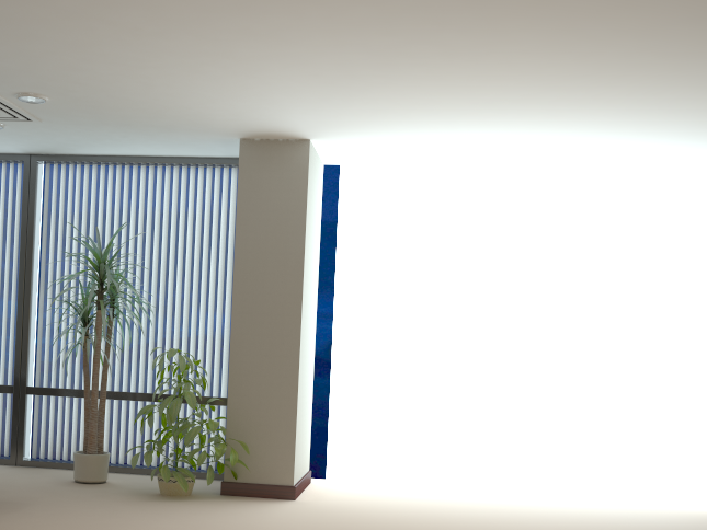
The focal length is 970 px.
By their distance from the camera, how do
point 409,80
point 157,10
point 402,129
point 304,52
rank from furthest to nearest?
1. point 402,129
2. point 409,80
3. point 304,52
4. point 157,10

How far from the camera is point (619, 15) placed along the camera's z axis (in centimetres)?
512

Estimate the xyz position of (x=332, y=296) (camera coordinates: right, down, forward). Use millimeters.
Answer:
(-777, 1154, 35317)

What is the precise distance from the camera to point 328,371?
35053 mm

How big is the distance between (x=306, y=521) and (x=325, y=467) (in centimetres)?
2827

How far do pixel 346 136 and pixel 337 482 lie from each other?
3350 mm

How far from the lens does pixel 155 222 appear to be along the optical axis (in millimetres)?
9287

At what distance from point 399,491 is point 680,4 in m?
5.28

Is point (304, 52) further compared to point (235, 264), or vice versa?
point (235, 264)

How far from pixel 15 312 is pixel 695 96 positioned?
6.38 m

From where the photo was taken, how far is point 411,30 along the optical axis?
5.41 metres

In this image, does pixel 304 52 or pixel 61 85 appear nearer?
pixel 304 52

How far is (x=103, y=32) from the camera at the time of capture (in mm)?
5577

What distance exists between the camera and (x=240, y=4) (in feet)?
16.7

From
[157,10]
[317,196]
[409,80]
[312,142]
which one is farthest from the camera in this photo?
[317,196]

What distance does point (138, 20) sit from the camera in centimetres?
536

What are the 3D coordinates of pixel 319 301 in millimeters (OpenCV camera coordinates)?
(-1253, 1350, 35233)

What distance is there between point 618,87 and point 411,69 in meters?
1.35

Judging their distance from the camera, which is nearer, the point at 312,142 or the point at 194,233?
the point at 312,142

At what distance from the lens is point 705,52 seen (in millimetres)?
5664

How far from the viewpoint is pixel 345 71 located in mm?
6235

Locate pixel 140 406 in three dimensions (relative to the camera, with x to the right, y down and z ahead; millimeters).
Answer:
(-2047, 1363, 9112)

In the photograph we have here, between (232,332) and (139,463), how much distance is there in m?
1.91
